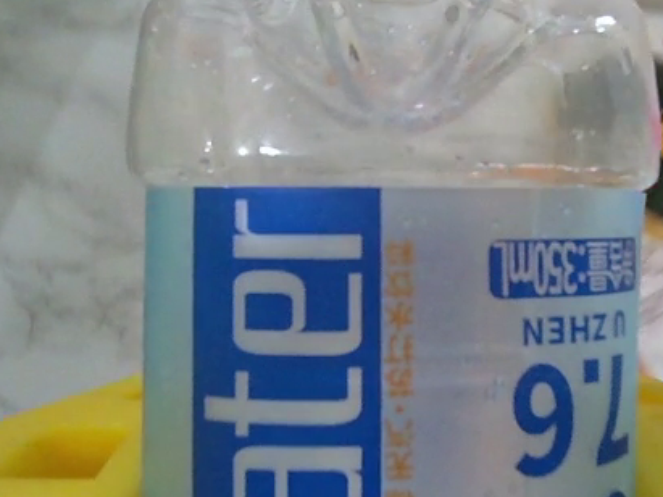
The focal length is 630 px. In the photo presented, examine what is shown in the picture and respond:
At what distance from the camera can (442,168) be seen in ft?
0.23

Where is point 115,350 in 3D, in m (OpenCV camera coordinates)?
(-0.105, 0.049, 0.323)

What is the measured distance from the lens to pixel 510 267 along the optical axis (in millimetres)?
60

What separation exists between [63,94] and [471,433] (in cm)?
36.3

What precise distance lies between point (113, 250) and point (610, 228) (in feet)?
1.02

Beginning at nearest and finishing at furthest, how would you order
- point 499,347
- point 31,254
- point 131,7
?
point 499,347
point 31,254
point 131,7

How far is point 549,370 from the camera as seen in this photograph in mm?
60

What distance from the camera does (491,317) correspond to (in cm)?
6.0

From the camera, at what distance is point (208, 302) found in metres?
0.06

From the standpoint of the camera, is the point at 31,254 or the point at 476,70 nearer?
the point at 476,70

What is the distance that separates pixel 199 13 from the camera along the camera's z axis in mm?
80

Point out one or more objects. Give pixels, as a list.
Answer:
- clear bottle (391, 299)

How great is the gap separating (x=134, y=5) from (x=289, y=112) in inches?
14.63

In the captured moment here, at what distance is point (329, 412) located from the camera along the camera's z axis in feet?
0.20

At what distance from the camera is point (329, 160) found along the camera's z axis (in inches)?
2.78

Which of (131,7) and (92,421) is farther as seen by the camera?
(131,7)

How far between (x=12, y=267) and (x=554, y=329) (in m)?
0.32

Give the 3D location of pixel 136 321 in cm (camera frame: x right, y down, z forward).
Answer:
(-9.7, 3.6, 33.1)
